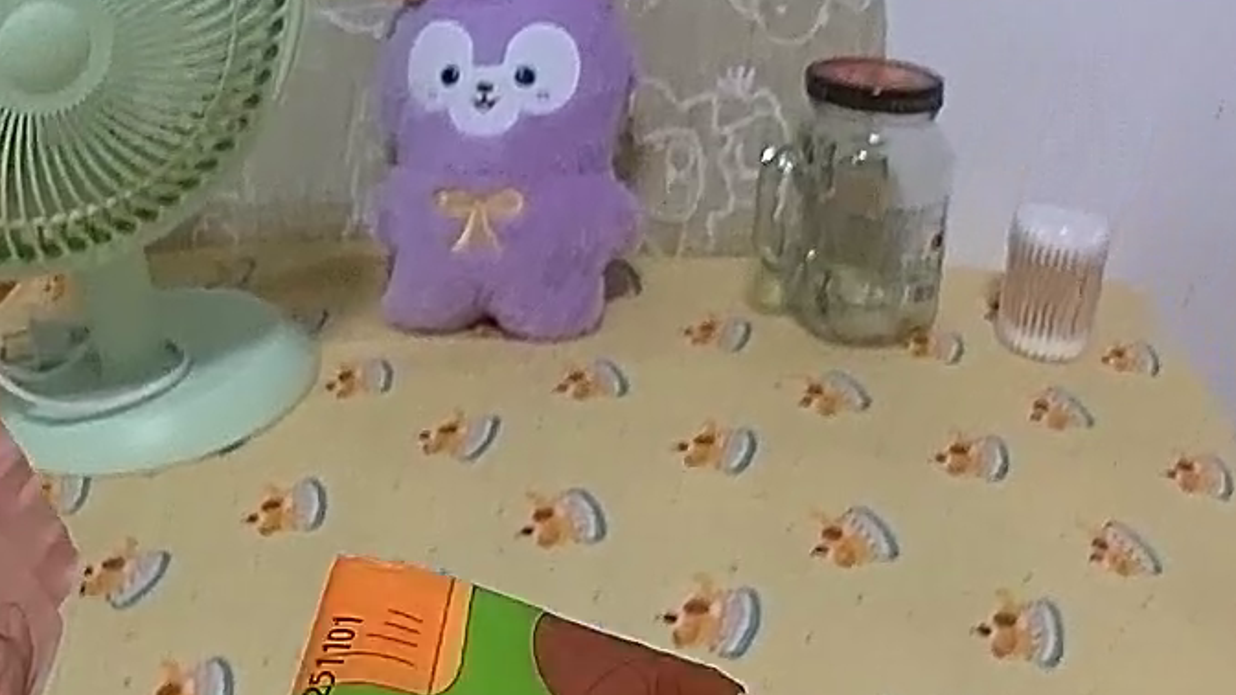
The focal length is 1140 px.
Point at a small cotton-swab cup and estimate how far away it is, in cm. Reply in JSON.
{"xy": [1056, 280], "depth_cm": 52.4}
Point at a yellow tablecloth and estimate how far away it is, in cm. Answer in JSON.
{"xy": [931, 524], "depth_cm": 43.8}
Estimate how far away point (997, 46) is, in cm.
57.0
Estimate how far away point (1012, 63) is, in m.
0.574
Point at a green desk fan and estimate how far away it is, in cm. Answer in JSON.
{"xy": [45, 100], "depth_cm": 37.6}
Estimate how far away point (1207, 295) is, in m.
0.626
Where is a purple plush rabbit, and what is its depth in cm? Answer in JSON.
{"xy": [508, 140], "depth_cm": 54.8}
